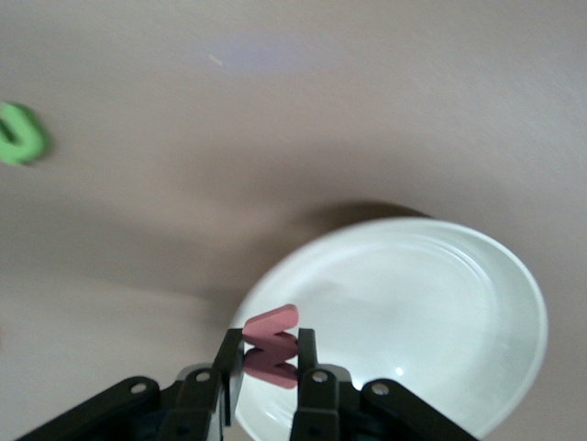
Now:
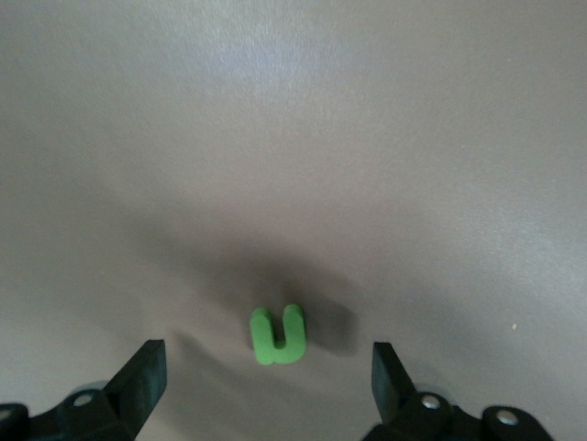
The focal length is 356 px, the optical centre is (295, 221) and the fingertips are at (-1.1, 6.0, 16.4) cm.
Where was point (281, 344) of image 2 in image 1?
[16, 142]
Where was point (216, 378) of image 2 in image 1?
out of view
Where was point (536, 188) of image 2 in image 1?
out of view
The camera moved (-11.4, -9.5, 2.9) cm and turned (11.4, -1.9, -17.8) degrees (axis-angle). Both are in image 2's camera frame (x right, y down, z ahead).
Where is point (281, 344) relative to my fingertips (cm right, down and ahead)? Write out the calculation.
In image 1: (16, 142)
Lens distortion: small
With the camera's turn undone = (16, 142) rotated by (-11.4, 1.9, 17.8) degrees = (70, 140)
Parallax in x = 70 - 281 = -211 px
Pixels from centre = 70 - 295 = -225 px
Depth = (focal length × move right - pixels from centre × move ahead) / parallax = (356 × (-11.4) - (-225) × 2.9) / (-211) = (-4058.4 - (-652.5)) / (-211) = -3405.9 / (-211) = 16.1 cm
Right of the camera = (x - centre x) × depth / focal length = (281 - 295) × 16.1 / 356 = -0.6 cm
Down from the camera = (y - centre y) × depth / focal length = (344 - 221) × 16.1 / 356 = 5.6 cm
From the fingertips = (right, down, depth) - fingertips = (-0.6, 5.6, 16.1) - (-1.1, 6.0, 16.4) = (0.5, -0.4, -0.3) cm
Between the fingers? yes
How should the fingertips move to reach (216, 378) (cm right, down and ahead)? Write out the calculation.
In image 1: out of view, so can't triangulate
Estimated depth ≈ 16.8 cm
Right of the camera = (x - centre x) × depth / focal length = (216 - 295) × 16.8 / 356 = -3.7 cm
Down from the camera = (y - centre y) × depth / focal length = (378 - 221) × 16.8 / 356 = 7.4 cm
From the fingertips = (right, down, depth) - fingertips = (-3.7, 7.4, 16.8) - (-1.1, 6.0, 16.4) = (-2.6, 1.4, 0.4) cm
Between the fingers? maybe
